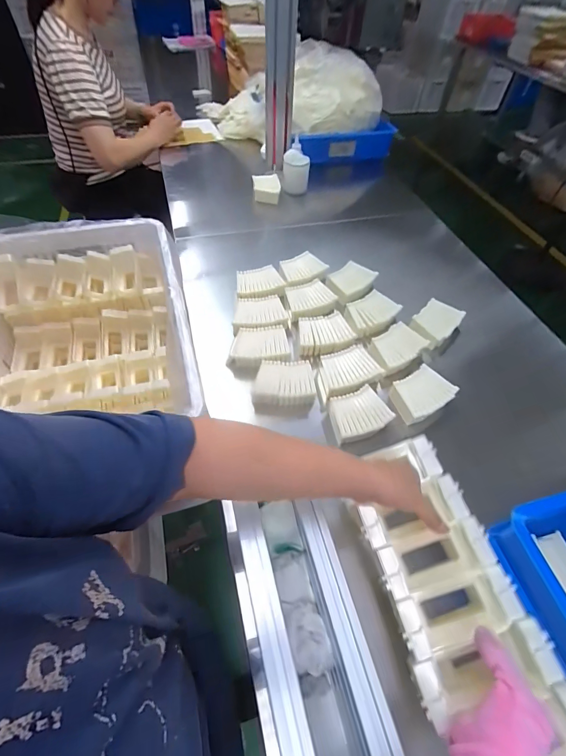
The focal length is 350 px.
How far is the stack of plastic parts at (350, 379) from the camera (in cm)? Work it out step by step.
Endpoints: (319, 399), (383, 369)
Real size ≈ 13.9 cm
Size in the image = sqrt((383 - 319)^2 + (399 - 369)^2) = 71 px
Distance = focal length * real size / size in the image = 350 * 13.9 / 71 = 68.5 cm
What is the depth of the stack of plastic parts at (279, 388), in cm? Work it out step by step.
Endpoints: (250, 391), (316, 391)
Real size ≈ 12.6 cm
Size in the image = 316 - 250 = 66 px
Distance = focal length * real size / size in the image = 350 * 12.6 / 66 = 66.8 cm
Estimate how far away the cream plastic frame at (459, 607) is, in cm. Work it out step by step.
Endpoints: (403, 637), (514, 591)
Real size ≈ 12.5 cm
Size in the image = sqrt((514 - 403)^2 + (637 - 591)^2) = 120 px
Distance = focal length * real size / size in the image = 350 * 12.5 / 120 = 36.5 cm
